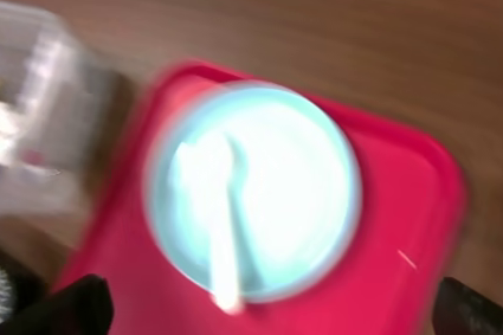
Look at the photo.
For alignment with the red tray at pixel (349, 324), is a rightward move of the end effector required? yes
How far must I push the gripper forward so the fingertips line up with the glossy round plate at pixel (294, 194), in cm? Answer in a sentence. Only counting the approach direction, the glossy round plate at pixel (294, 194) is forward of the fingertip plane by 22.2 cm.
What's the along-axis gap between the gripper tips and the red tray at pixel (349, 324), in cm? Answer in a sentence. The remaining forward travel before the fingers are even with the red tray at pixel (349, 324) is 15.5 cm.
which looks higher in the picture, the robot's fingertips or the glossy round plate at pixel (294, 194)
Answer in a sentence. In the picture, the glossy round plate at pixel (294, 194) appears higher than the robot's fingertips.
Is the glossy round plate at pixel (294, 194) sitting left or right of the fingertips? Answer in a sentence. The glossy round plate at pixel (294, 194) lies to the gripper's right.
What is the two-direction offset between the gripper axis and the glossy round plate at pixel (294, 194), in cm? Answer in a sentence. In the gripper frame, pointing the fingers straight at the glossy round plate at pixel (294, 194) calls for a shift of 2.1 cm to the right and 10.2 cm down.
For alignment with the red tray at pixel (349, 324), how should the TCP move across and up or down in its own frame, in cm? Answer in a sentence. To center the red tray at pixel (349, 324) on the tool axis, the gripper moves 6.5 cm to the right and 18.5 cm down.
